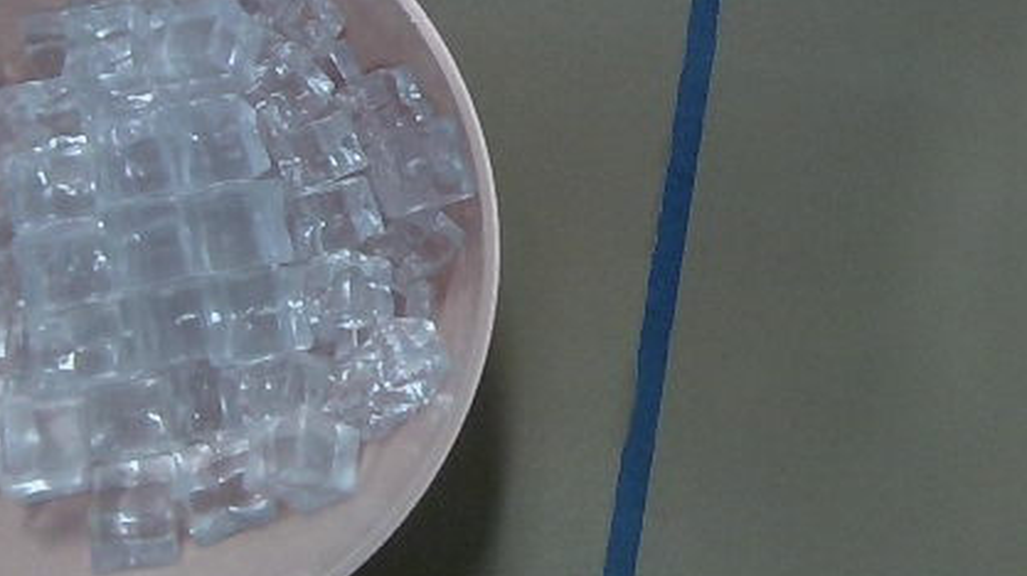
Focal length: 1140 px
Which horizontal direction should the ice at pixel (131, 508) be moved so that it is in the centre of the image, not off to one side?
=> Right
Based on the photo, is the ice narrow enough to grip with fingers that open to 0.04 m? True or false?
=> True
